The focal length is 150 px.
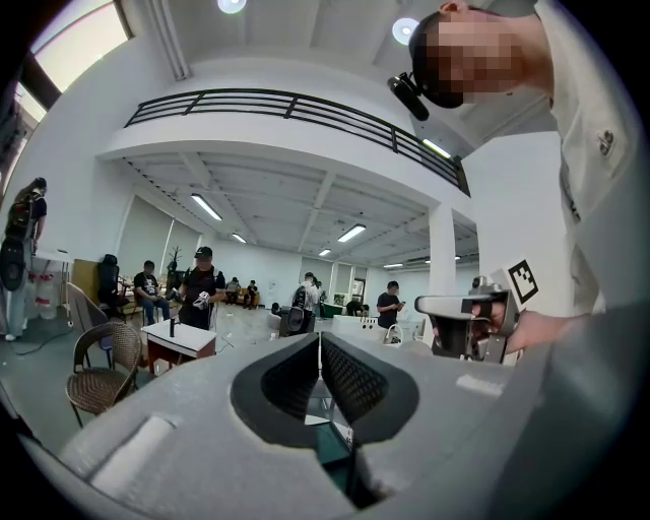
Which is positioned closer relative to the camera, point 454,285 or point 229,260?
point 454,285

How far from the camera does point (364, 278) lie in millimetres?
4795

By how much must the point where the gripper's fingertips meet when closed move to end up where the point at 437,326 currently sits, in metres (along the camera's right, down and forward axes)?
(0.171, 0.053, 0.083)

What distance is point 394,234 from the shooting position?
343.6 centimetres

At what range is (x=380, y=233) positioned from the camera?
3.835 m

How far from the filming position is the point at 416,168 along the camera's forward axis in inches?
66.55

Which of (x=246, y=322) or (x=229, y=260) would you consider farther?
(x=229, y=260)

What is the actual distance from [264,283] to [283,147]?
443.8 centimetres

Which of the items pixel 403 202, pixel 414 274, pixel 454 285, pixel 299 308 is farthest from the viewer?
pixel 414 274

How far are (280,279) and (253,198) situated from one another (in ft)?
9.477

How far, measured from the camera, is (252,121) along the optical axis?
1.309 meters

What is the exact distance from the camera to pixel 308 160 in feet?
4.847

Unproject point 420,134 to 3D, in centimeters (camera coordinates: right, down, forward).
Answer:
(289.3, -361.4, 329.6)

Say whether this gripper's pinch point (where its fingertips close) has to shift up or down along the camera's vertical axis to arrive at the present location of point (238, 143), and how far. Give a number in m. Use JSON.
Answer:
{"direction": "up", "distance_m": 1.239}

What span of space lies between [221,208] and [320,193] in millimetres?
2779

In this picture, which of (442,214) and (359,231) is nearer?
(442,214)

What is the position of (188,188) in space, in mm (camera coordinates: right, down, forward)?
(-2740, -1428, 2394)

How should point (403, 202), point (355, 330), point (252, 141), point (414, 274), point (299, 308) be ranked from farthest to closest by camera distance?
point (414, 274) > point (355, 330) > point (299, 308) > point (403, 202) > point (252, 141)

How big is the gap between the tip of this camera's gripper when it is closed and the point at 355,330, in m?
4.421

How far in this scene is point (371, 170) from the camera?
4.897 ft

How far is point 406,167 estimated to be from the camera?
164.1 cm

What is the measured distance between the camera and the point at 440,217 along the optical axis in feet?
5.614

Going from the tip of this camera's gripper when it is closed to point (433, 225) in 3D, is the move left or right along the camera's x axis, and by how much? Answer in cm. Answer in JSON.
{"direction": "right", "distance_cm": 151.2}

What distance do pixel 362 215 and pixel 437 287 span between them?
2.001 meters

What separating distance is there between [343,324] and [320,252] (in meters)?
2.323

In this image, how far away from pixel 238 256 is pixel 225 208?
2.013 meters

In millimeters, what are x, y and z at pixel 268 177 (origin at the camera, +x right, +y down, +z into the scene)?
(-849, -1286, 2207)
